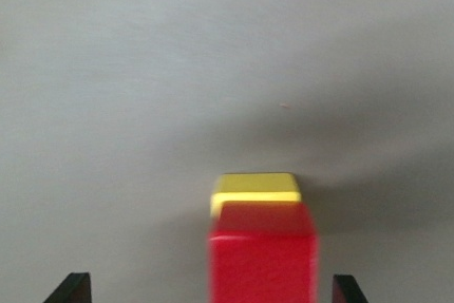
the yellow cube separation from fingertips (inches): 3.8
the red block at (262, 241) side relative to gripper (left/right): right
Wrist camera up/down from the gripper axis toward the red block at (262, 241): up
